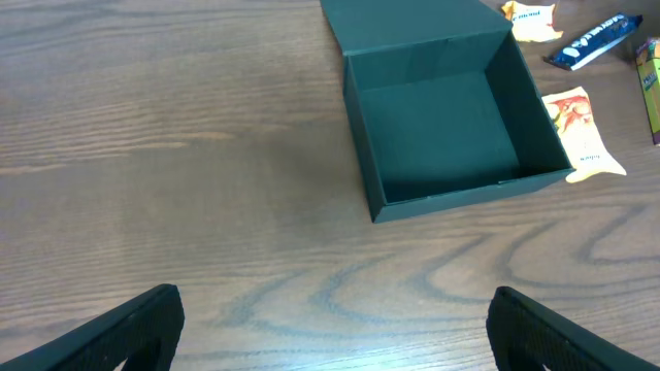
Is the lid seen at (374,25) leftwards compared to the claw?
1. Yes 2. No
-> 2.
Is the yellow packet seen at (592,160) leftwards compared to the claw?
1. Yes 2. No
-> 2.
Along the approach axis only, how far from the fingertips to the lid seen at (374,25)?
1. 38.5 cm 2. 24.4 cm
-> 1.
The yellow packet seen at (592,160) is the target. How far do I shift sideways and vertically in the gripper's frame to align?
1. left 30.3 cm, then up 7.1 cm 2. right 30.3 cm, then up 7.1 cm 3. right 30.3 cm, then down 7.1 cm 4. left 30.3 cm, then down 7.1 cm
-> 3.
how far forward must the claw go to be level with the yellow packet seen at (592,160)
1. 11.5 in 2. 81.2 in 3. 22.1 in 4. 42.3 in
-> 1.
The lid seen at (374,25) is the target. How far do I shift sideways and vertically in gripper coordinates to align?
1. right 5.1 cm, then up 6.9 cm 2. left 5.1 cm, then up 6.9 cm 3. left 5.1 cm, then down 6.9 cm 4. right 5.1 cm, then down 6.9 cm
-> 1.
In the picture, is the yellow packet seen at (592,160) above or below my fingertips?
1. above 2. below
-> 1.
